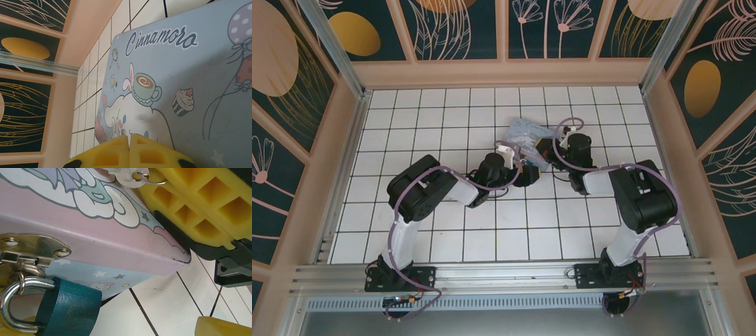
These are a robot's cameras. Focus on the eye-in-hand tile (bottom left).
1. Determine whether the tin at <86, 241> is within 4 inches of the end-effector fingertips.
yes
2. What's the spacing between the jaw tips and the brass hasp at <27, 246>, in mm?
58 millimetres
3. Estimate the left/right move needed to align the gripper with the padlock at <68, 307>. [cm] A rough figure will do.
left by 2 centimetres
